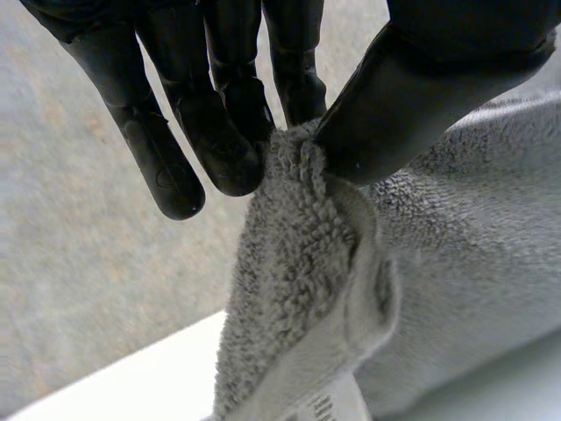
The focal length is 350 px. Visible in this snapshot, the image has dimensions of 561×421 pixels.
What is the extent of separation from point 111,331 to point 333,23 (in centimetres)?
79.7

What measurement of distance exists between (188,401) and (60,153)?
1.475 feet

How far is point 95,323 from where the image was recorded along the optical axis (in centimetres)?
60.1

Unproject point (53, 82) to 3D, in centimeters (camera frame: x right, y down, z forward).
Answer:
(-38.2, -22.1, 57.3)

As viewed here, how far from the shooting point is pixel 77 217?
0.59 m

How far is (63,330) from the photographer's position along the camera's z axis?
0.58 m

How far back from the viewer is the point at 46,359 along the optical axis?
57.3cm

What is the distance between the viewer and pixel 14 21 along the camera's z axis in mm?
552

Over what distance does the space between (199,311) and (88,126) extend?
15.48 inches

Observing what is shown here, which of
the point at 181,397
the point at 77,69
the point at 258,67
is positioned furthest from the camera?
the point at 258,67

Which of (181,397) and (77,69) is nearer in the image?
(181,397)

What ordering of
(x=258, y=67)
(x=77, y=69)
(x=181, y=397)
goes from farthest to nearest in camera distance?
(x=258, y=67) > (x=77, y=69) > (x=181, y=397)

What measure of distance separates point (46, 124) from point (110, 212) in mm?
175

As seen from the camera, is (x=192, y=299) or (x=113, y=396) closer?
(x=113, y=396)

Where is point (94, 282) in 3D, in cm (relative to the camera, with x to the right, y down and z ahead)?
(-32.8, 12.2, 60.0)

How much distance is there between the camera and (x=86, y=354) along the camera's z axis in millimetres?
595

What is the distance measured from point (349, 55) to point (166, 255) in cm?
61.1

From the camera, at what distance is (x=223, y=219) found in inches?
27.20

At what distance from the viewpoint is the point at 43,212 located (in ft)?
1.87

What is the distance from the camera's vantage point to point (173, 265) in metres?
0.65

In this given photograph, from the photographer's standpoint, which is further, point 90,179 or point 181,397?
point 90,179

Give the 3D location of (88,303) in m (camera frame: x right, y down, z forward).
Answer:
(-0.336, 0.158, 0.597)

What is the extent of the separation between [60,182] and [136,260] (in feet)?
0.60
